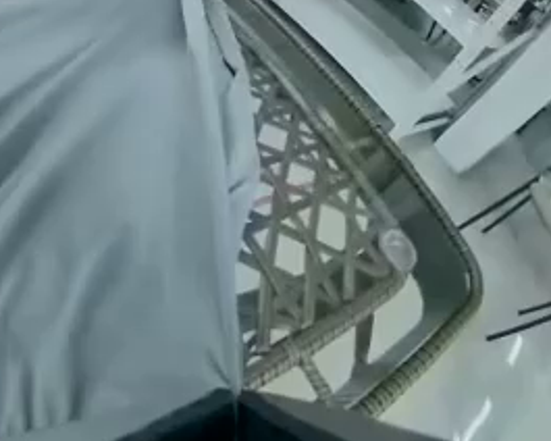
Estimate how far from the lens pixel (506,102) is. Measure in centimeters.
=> 132.0 centimeters
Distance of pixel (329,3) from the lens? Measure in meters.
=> 1.747 meters
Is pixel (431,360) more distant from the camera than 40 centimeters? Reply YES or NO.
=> NO
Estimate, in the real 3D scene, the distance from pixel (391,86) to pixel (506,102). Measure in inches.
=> 22.3 inches
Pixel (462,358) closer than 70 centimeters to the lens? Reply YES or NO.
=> NO
